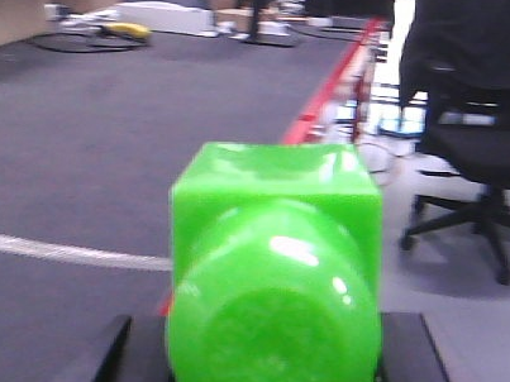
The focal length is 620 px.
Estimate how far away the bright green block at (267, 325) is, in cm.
8.9
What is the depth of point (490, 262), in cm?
235.1
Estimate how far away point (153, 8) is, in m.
2.082
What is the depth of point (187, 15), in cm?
207.5
